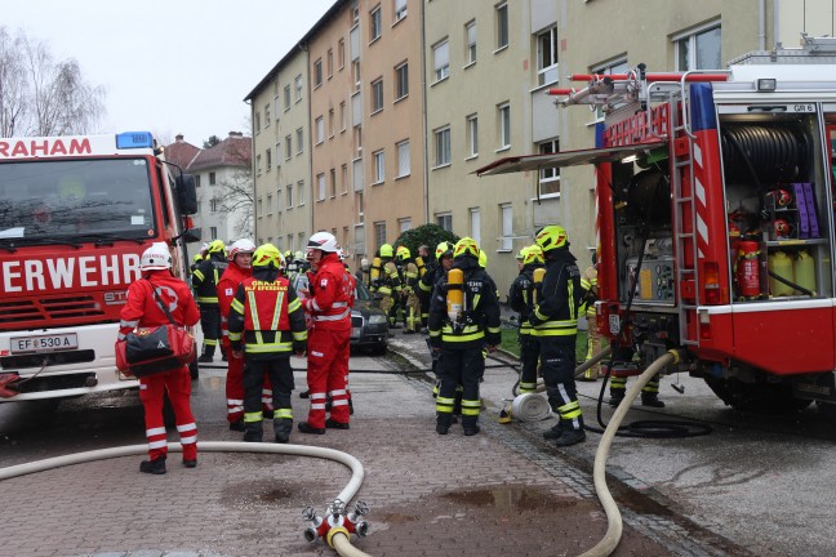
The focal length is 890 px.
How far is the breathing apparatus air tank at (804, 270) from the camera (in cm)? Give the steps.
Edges: (805, 250), (806, 290)
Actual size: about 32.1 cm
Apparent size = sqrt((806 - 805)^2 + (290 - 250)^2) = 40 px
Depth = focal length * actual size / apparent size = 890 * 32.1 / 40 = 714.2 cm
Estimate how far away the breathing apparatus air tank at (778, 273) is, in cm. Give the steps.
Edges: (778, 250), (781, 296)
Actual size: about 37.5 cm
Apparent size = sqrt((781 - 778)^2 + (296 - 250)^2) = 46 px
Depth = focal length * actual size / apparent size = 890 * 37.5 / 46 = 725.5 cm
